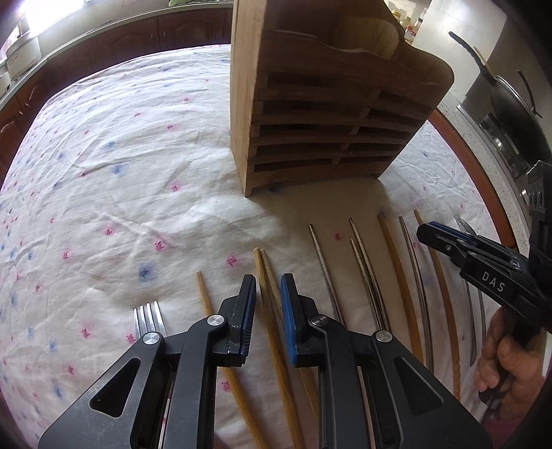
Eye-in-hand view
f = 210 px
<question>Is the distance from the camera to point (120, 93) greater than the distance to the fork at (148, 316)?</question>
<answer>Yes</answer>
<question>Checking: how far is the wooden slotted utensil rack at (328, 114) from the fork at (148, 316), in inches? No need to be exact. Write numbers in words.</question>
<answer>Six inches</answer>
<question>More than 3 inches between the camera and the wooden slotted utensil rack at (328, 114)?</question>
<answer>Yes</answer>
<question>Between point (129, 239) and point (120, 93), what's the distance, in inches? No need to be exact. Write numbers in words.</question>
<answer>Nine inches</answer>
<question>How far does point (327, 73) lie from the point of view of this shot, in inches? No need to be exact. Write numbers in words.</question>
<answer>Three inches</answer>
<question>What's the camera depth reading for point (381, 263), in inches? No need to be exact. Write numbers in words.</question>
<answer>Six inches</answer>
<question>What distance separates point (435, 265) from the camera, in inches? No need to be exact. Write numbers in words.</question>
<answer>Six inches</answer>
